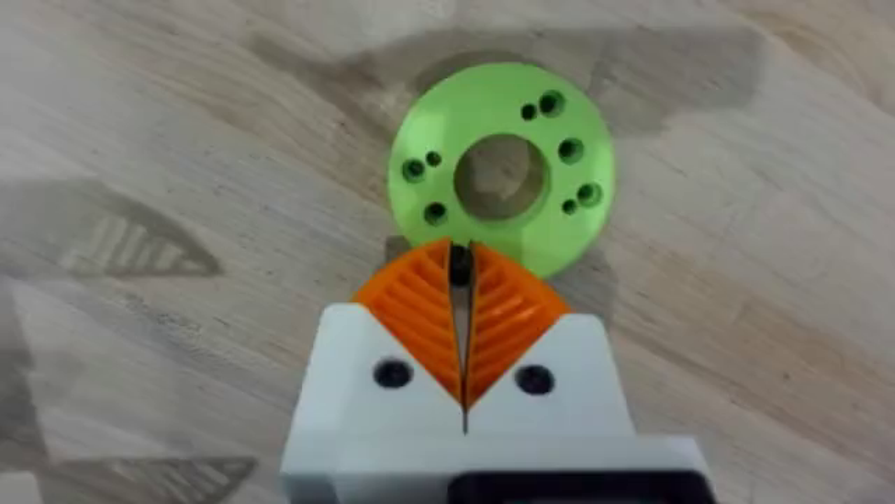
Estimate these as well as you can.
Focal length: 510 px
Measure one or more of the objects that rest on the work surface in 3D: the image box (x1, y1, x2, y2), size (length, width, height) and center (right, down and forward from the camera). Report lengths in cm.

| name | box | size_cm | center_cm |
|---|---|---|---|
| green disc with holes | [387, 63, 615, 277] | [8.8, 7.6, 2.0] | [2.3, -3.6, 21.0] |

